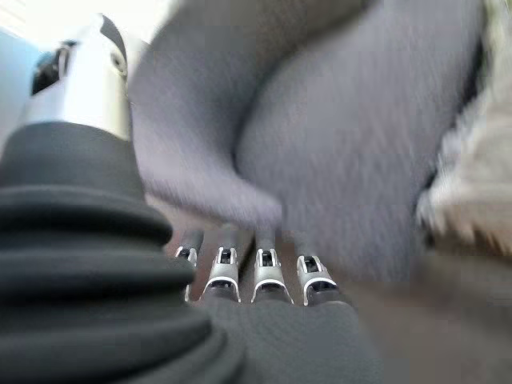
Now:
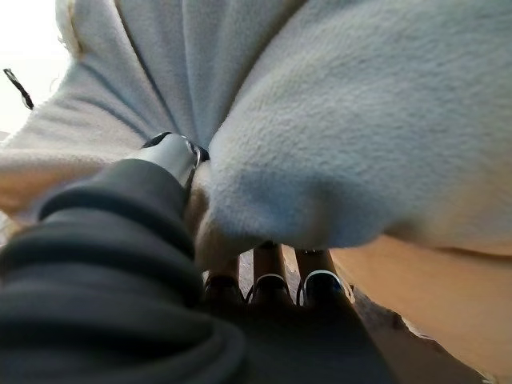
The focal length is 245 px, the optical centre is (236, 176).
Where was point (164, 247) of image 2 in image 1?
on the gripper
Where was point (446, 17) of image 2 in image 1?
out of view
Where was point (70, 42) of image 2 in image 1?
out of view
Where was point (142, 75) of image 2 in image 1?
out of view
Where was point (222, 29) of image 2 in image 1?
out of view
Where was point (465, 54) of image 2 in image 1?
out of view
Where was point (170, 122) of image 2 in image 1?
out of view
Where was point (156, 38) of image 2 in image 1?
out of view
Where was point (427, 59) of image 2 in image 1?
out of view
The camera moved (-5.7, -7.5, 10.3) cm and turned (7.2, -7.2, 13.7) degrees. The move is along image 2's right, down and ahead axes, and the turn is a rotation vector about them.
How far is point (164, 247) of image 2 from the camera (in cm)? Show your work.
Same point in image 1: it moves with the camera, so can't triangulate
Estimated depth ≈ 4.9 cm
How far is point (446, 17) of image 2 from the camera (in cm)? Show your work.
Same point in image 1: out of view, so can't triangulate
Estimated depth ≈ 4.8 cm
